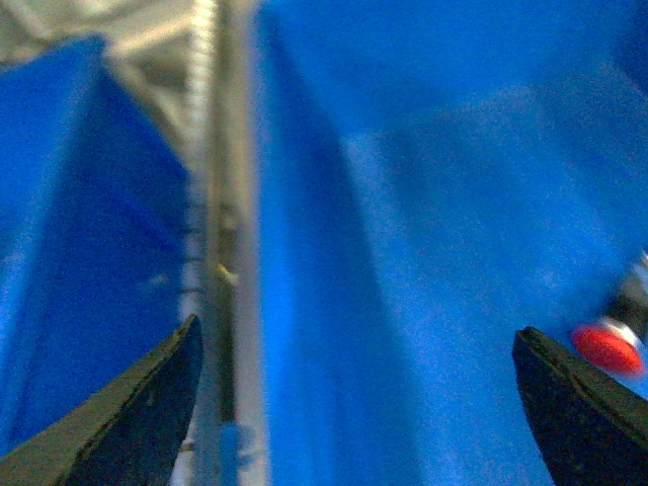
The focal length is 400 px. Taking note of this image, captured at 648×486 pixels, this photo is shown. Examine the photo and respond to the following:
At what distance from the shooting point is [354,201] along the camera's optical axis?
0.382m

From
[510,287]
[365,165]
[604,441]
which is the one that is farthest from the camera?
[365,165]

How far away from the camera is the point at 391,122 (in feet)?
1.364

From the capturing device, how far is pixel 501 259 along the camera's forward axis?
0.321 metres

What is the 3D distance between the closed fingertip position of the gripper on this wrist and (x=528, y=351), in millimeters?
40

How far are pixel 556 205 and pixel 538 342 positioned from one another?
295 mm

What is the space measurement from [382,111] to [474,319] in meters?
0.225

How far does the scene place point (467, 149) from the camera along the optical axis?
385 millimetres

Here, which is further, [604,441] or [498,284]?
[498,284]

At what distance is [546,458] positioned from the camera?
86 mm

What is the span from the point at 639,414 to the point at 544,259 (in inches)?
10.77

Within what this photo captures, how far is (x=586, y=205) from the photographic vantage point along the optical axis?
33.0 cm

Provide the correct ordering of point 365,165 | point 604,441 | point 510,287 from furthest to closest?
1. point 365,165
2. point 510,287
3. point 604,441

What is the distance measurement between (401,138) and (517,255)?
165 millimetres

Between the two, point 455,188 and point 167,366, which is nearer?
point 167,366

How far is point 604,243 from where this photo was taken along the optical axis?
1.009ft

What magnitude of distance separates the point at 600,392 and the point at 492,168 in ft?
1.085

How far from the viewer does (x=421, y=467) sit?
249 millimetres

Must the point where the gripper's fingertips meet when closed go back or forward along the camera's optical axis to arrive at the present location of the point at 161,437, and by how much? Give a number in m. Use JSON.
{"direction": "back", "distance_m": 0.021}

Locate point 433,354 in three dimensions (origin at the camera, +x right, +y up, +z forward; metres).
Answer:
(0.080, -0.078, 0.289)

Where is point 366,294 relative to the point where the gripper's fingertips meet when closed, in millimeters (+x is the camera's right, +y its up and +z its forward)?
(27, -16, 227)

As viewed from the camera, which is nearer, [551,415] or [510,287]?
[551,415]

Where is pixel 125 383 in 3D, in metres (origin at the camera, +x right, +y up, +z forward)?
(-0.037, -0.025, 0.075)

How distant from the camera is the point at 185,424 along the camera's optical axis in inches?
3.56

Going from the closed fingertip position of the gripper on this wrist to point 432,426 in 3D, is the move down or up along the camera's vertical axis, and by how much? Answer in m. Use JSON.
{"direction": "down", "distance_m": 0.095}

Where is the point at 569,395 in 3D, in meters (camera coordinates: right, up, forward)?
(0.048, -0.029, 0.078)
